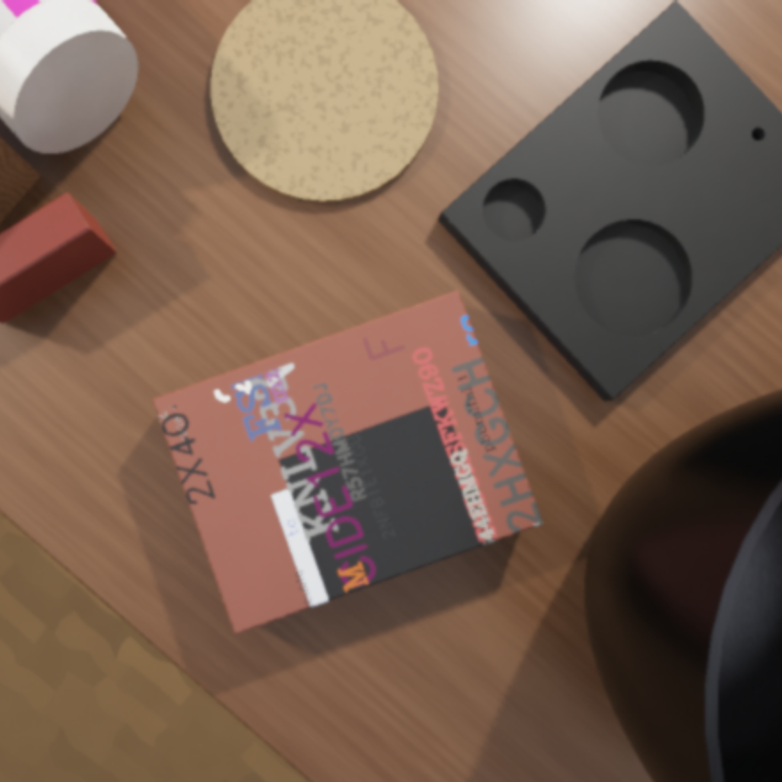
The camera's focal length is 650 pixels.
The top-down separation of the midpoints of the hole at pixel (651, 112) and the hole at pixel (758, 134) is 4.3 cm.
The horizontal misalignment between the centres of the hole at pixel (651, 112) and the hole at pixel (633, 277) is 6.6 cm.
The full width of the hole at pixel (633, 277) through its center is 4.7 cm.
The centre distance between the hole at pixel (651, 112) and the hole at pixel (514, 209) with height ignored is 6.7 cm.
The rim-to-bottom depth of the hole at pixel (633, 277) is 0.5 cm.
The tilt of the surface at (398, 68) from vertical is 90°.
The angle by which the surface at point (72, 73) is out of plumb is 0°.
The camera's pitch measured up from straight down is 7°.
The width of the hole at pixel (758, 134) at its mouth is 0.6 cm.
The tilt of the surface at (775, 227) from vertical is 90°.
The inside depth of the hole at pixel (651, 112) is 0.8 cm.
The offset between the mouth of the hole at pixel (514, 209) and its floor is 0.6 cm.
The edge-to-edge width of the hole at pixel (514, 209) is 2.5 cm.
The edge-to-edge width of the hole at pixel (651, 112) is 4.3 cm.
